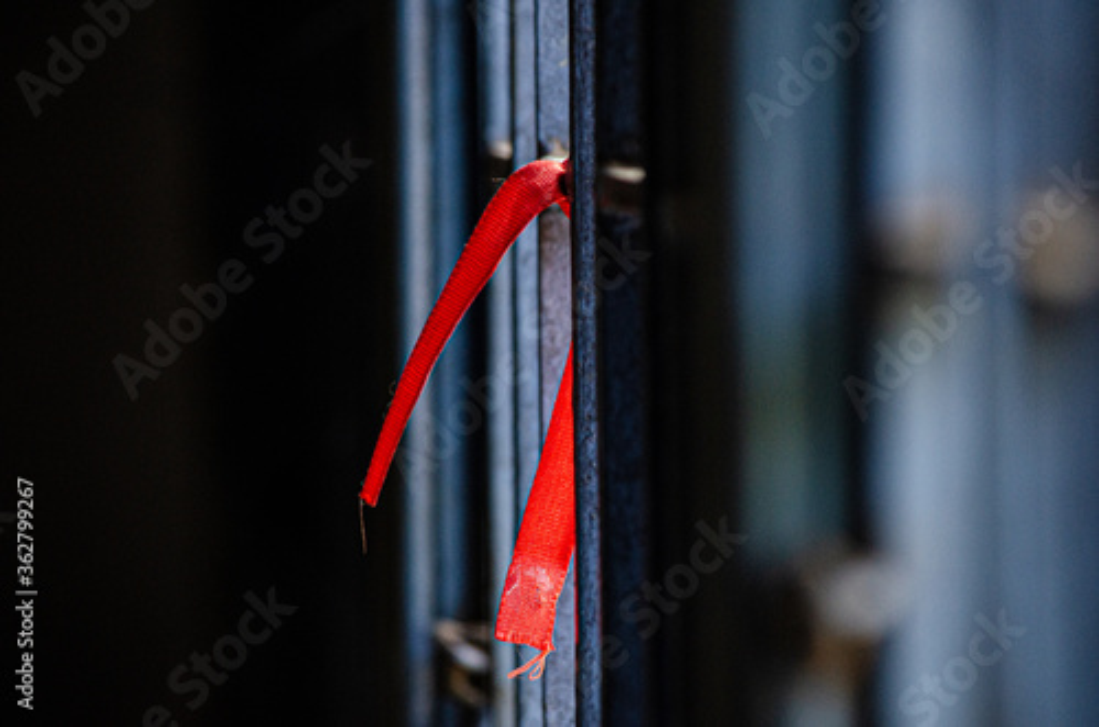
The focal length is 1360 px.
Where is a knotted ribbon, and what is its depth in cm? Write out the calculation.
Location: (559, 442)
Endpoints: (497, 192), (533, 675)
Span in the image = √((533 - 497)² + (675 - 192)²) = 484 px
Actual span ≈ 10.0 cm
Depth = focal length · actual span / span in the image = 1360 · 10.0 / 484 = 28.1 cm
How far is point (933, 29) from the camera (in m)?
0.214
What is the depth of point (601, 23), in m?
0.235
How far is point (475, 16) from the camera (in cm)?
38.4
